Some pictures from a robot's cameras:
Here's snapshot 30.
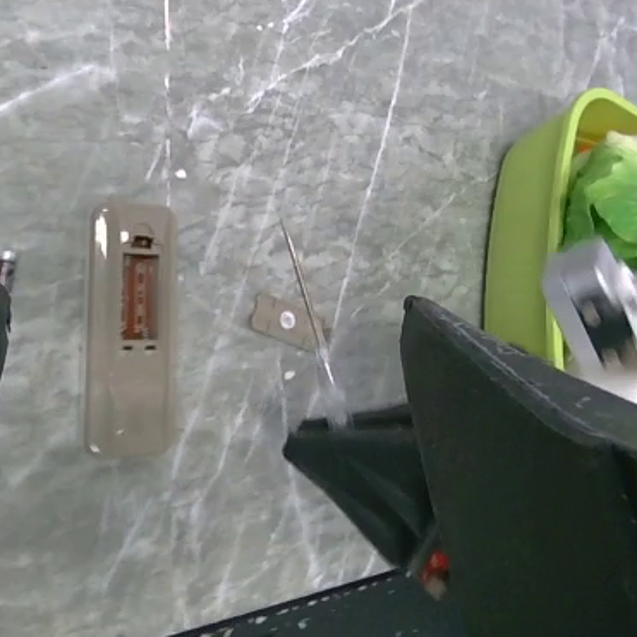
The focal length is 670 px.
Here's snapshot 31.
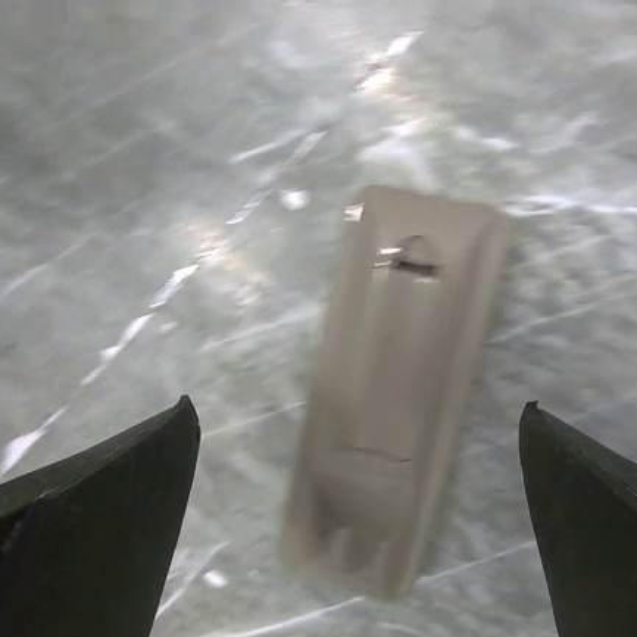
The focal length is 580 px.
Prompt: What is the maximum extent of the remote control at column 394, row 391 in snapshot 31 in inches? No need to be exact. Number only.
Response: 6

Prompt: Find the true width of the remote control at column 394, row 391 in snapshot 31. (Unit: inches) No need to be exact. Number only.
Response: 2

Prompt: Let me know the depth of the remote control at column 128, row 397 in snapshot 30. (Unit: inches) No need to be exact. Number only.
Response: 13

